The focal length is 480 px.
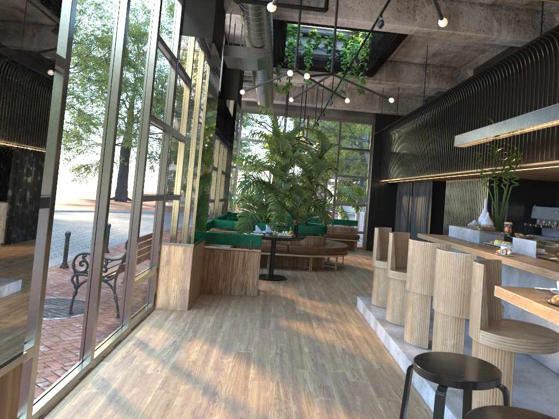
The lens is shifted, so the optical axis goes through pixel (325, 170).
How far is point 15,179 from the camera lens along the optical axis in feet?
5.56

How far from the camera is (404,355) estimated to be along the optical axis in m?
4.21

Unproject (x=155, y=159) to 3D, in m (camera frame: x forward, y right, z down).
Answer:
(5.38, -1.89, -0.13)

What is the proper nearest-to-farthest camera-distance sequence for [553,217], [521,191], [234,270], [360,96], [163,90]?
[163,90], [234,270], [553,217], [521,191], [360,96]

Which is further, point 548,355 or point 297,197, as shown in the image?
point 297,197

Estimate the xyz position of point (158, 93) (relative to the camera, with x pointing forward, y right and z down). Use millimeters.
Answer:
(5286, -1824, -848)

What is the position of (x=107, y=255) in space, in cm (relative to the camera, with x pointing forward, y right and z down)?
(407, -183, 71)

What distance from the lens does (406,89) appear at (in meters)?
12.7

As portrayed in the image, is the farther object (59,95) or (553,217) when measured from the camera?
(553,217)

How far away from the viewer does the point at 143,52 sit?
15.1 feet

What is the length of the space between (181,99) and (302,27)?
16.7 ft

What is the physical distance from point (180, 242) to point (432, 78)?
22.0 feet

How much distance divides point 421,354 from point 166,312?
3931 mm

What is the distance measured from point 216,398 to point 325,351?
57.0 inches

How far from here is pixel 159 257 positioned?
5.71 meters

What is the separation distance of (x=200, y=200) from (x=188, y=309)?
131 centimetres

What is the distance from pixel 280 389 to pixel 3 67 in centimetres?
294

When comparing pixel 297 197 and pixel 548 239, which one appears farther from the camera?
pixel 297 197

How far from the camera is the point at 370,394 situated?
367 centimetres

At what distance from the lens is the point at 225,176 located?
9777 millimetres

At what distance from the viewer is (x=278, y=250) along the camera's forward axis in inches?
363

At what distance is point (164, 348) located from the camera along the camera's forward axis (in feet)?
14.2

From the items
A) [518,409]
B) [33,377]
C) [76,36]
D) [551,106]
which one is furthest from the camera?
[551,106]
